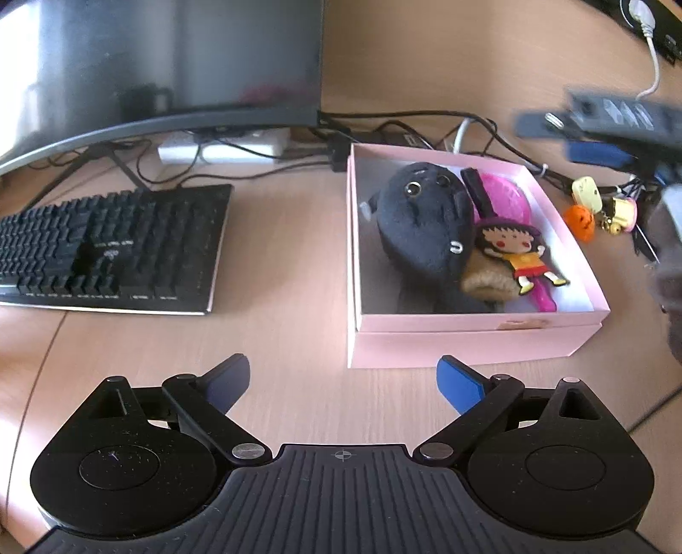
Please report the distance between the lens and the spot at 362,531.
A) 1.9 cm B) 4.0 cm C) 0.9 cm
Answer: B)
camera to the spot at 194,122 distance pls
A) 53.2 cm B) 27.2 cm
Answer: B)
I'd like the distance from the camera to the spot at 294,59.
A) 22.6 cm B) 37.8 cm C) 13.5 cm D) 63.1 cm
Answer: A)
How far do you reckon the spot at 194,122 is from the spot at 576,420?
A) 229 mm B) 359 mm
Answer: B)
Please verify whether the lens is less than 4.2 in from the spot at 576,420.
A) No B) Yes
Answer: B)
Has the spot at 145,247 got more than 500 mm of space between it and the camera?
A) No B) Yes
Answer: A)
